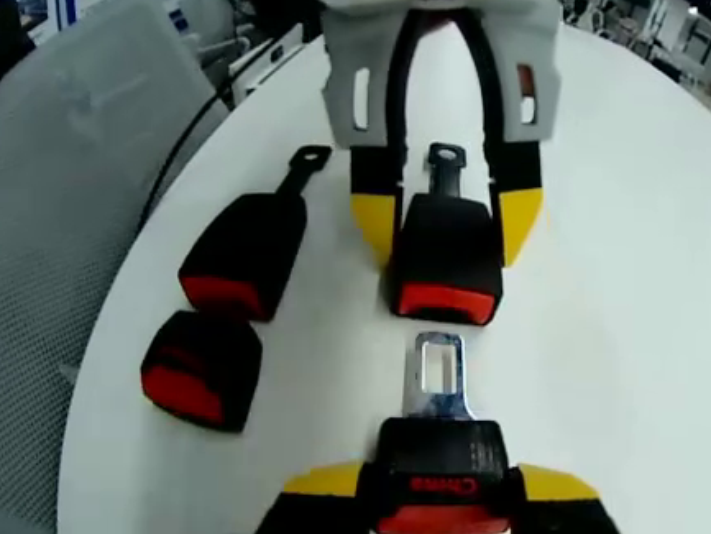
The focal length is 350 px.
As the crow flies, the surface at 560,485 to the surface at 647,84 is 979 millimetres.
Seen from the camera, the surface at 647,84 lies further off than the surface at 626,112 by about 178 millimetres.
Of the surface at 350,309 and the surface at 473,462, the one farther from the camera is the surface at 350,309.
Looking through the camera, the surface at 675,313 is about 157 millimetres away.
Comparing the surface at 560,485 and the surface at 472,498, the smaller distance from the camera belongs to the surface at 560,485.
